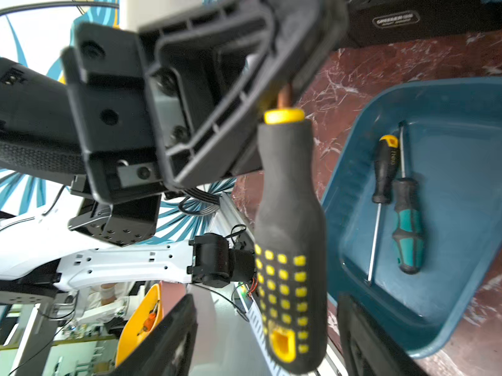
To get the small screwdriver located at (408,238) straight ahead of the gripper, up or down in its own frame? down
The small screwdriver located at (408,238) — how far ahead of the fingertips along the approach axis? 0.118 m
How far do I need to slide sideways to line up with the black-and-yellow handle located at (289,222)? 0.007 m to the right
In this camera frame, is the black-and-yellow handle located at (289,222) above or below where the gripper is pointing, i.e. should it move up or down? up
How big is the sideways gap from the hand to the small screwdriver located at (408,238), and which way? 0.153 m to the right
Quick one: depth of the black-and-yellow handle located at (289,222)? 0.066 m
